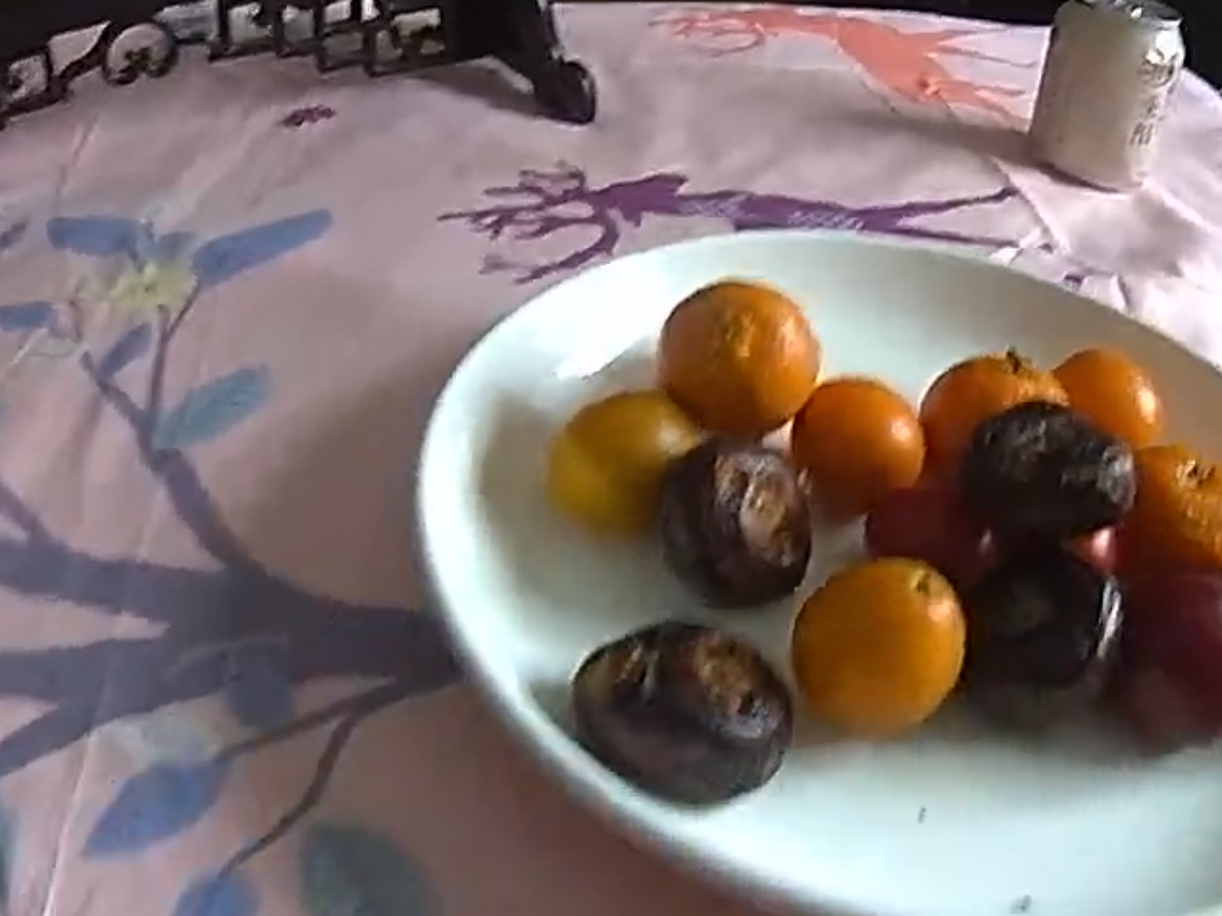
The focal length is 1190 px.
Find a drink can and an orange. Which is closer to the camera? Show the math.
Drink can: pixel (1119, 50), depth ≈ 45.4 cm
Orange: pixel (884, 632), depth ≈ 23.7 cm
Comparison: 23.7 < 45.4
Answer: orange
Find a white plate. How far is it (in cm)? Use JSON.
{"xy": [959, 832], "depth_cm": 23.7}
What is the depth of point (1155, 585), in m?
0.247
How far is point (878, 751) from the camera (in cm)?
25.2
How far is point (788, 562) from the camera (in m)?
0.270
